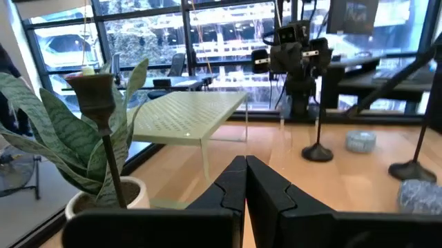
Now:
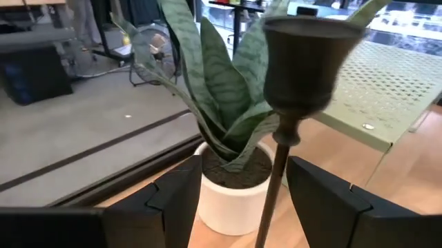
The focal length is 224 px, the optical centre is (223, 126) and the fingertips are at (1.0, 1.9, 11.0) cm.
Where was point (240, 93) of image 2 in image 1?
[90, 135]
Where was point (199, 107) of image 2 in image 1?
[58, 157]
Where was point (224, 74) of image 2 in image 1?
[72, 125]
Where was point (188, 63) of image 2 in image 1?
[37, 126]
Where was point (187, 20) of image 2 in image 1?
[30, 97]
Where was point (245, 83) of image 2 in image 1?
[91, 127]
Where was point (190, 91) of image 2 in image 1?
[46, 147]
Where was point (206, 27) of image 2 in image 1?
[45, 95]
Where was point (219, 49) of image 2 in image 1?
[61, 108]
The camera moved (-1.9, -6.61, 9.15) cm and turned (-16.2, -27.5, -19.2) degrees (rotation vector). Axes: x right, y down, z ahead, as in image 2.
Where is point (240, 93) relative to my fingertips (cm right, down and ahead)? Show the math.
In image 1: (90, 135)
Lens distortion: small
With the camera's turn undone = (90, 135) rotated by (16.2, 27.5, 19.2) degrees = (220, 50)
Shift in y = 50 - 93 = -43 px
Pixels from centre = 50 - 126 = -76 px
Depth = (focal length * move down - pixels from centre * move ahead) / shift = (224 * (-6.61) - (-76) * 9.15) / (-43) = (-1480.64 - (-695.4)) / (-43) = -785.24 / (-43) = 18.3 cm
Right of the camera = (x - centre x) * depth / focal length = (240 - 223) * 18.3 / 224 = 1.4 cm
Down from the camera = (y - centre y) * depth / focal length = (93 - 126) * 18.3 / 224 = -2.7 cm
From the fingertips = (right, down, depth) - fingertips = (1.4, -2.7, 18.3) - (1.0, 1.9, 11.0) = (0.4, -4.6, 7.3) cm
Between the fingers? no
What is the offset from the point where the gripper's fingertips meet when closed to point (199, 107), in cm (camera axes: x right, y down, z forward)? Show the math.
In image 1: (58, 157)
Lens distortion: small
With the camera's turn undone = (58, 157) rotated by (16.2, 27.5, 19.2) degrees = (194, 63)
Shift in y = 63 - 107 = -44 px
Pixels from centre = 63 - 126 = -63 px
Depth = (focal length * move down - pixels from centre * move ahead) / shift = (224 * (-6.61) - (-63) * 9.15) / (-44) = (-1480.64 - (-576.45)) / (-44) = -904.19 / (-44) = 20.5 cm
Right of the camera = (x - centre x) * depth / focal length = (199 - 223) * 20.5 / 224 = -2.2 cm
Down from the camera = (y - centre y) * depth / focal length = (107 - 126) * 20.5 / 224 = -1.7 cm
From the fingertips = (right, down, depth) - fingertips = (-2.2, -1.7, 20.5) - (1.0, 1.9, 11.0) = (-3.2, -3.6, 9.5) cm
Between the fingers? no
